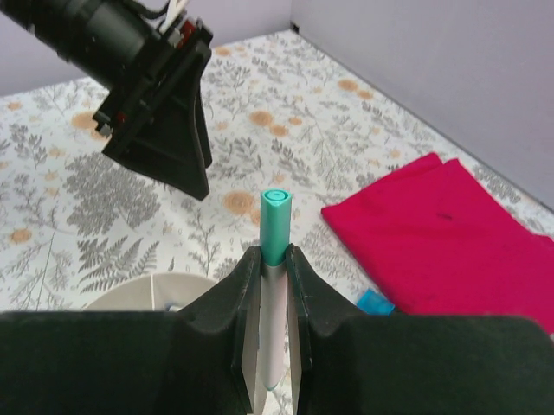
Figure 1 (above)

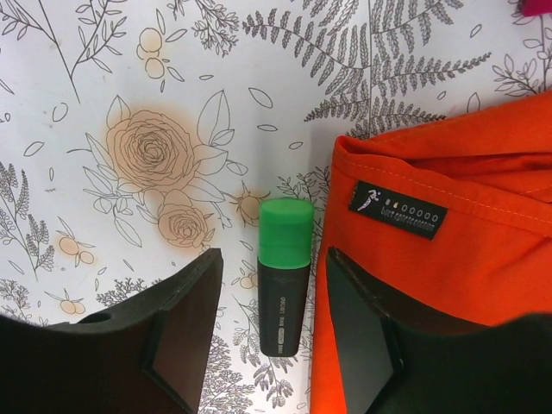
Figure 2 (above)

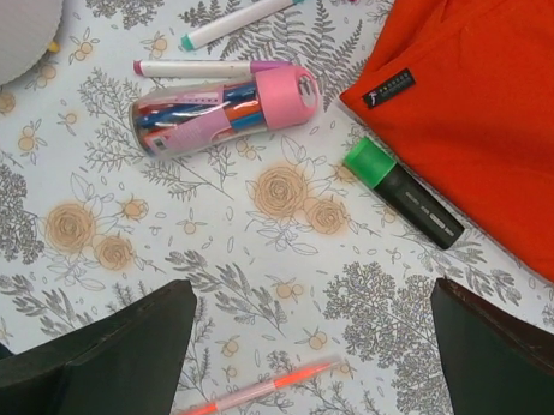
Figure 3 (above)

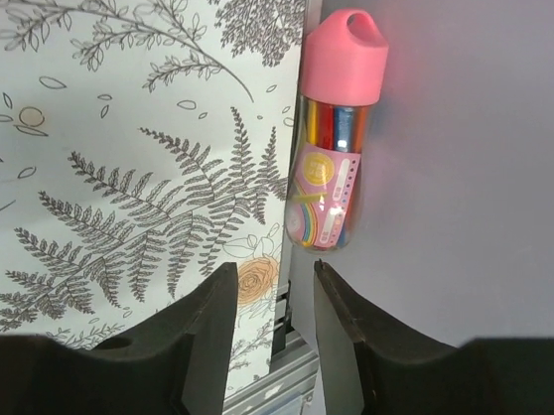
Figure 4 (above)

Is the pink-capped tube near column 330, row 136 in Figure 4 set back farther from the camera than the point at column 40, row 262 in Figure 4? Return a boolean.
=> True
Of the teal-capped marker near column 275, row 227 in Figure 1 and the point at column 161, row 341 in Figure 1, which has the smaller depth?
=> The point at column 161, row 341 in Figure 1.
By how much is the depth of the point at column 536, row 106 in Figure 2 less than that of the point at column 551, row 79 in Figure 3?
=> 7.3 in.
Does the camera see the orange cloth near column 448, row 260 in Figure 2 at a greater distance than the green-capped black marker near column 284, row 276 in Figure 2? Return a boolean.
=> False
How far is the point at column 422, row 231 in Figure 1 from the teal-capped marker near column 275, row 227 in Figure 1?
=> ~12.8 in.
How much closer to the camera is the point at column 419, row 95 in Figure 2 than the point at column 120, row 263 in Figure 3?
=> 9.5 in.
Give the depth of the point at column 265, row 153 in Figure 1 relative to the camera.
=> ~19.7 in.
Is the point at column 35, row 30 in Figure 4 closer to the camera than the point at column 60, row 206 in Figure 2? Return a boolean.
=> True
